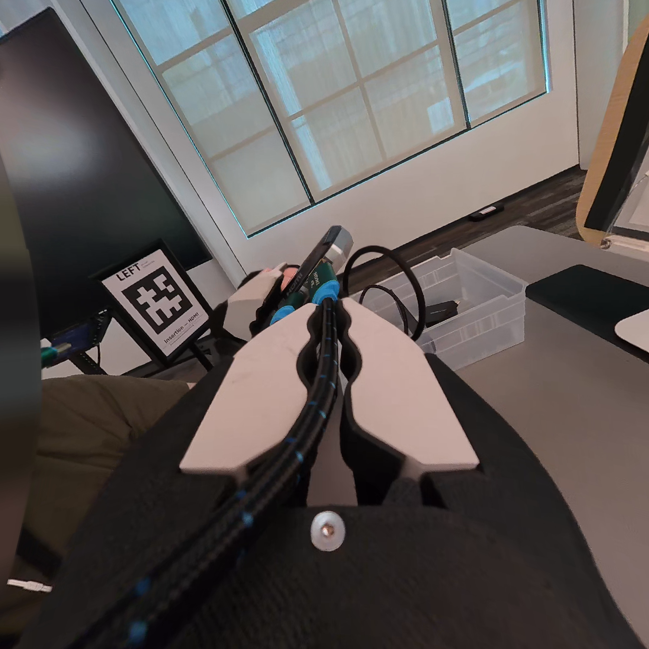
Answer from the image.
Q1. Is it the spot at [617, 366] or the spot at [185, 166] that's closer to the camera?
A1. The spot at [617, 366]

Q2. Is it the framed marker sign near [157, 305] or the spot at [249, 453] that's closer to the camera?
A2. The spot at [249, 453]

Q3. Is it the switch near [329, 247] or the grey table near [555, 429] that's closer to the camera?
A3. The switch

